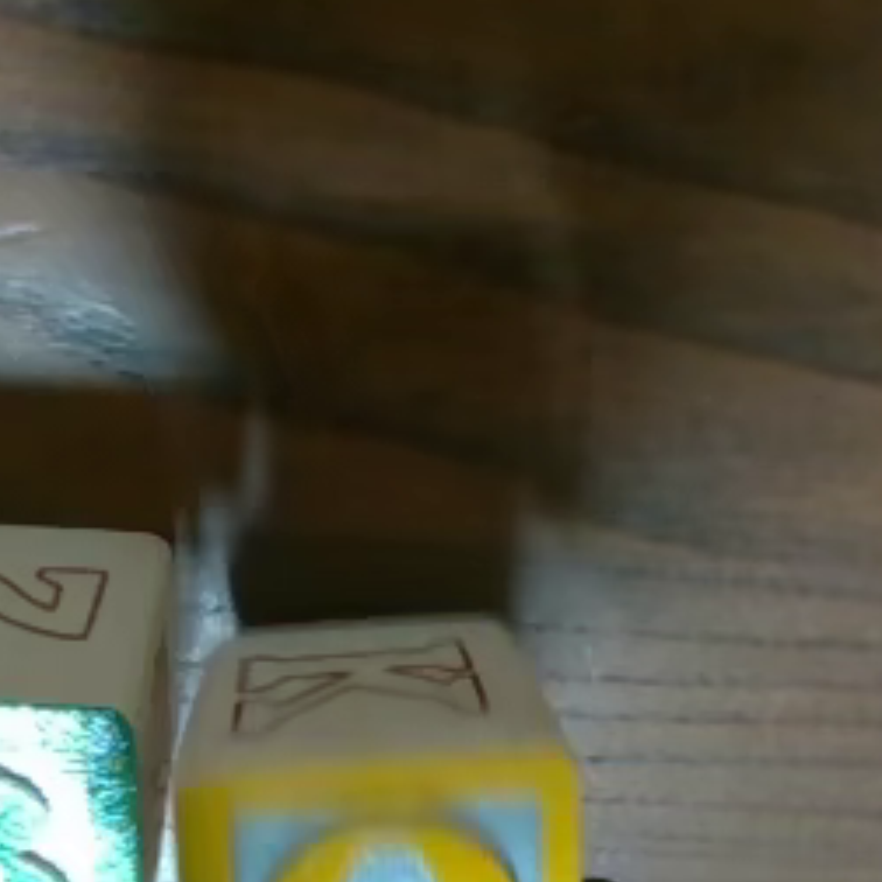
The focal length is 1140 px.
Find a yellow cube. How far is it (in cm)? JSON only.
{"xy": [379, 775], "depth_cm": 8.5}
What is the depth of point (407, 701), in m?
0.09
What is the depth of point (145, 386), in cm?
10.6
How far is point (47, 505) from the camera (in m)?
0.11
